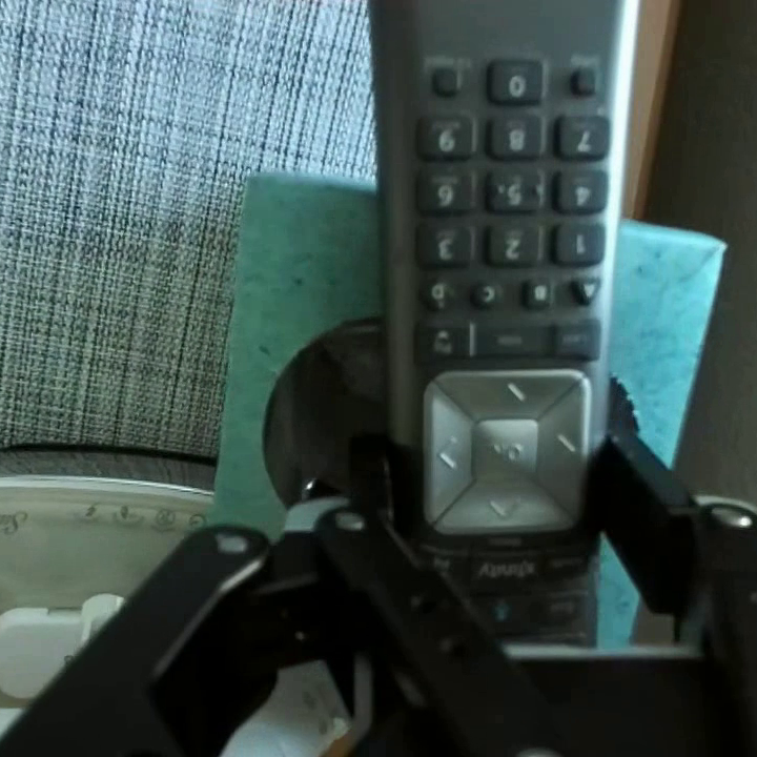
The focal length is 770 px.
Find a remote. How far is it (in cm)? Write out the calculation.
Position in the image: (504, 72)
Endpoints: (386, 321), (609, 321)
Size in the image = 609 − 386 = 223 px
Physical size ≈ 4.2 cm
Distance = focal length × physical size / size in the image = 770 × 4.2 / 223 = 14.5 cm
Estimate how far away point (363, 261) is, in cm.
17.6
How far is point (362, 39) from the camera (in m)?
0.283
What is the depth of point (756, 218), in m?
0.316
